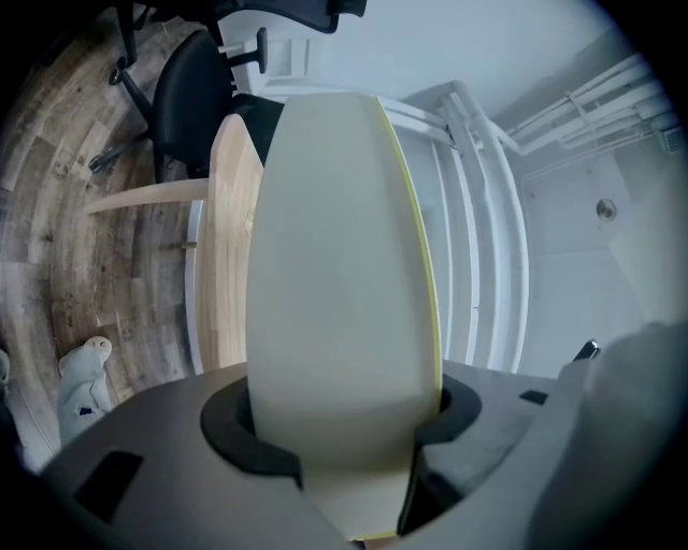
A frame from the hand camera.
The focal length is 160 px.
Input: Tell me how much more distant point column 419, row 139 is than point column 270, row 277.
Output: About 115.3 centimeters.
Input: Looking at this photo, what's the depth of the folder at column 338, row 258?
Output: About 7.0 centimeters.
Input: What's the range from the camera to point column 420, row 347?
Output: About 6.6 centimeters.
